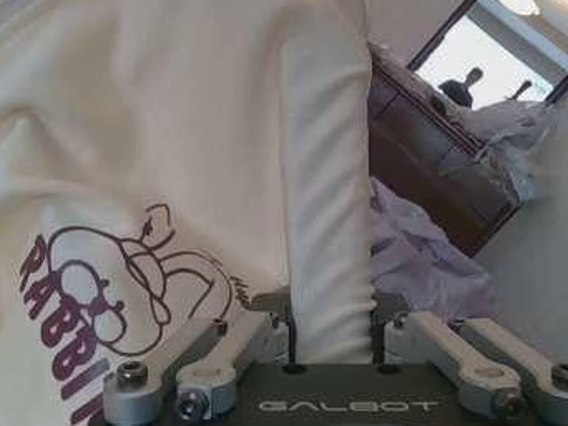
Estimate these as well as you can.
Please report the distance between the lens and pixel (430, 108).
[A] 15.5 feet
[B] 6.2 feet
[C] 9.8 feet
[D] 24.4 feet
[C] 9.8 feet
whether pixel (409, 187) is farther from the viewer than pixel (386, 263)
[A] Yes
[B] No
[A] Yes
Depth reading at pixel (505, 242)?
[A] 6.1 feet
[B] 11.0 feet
[B] 11.0 feet
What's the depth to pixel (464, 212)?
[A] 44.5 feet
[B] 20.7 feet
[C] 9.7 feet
[C] 9.7 feet
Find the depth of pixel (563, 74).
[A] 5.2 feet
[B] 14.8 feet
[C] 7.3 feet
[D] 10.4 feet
[D] 10.4 feet
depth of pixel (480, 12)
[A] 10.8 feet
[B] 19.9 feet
[A] 10.8 feet
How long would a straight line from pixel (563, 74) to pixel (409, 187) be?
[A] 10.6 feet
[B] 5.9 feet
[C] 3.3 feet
[C] 3.3 feet
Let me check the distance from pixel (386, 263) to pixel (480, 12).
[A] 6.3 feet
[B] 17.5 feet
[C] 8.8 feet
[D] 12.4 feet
[C] 8.8 feet
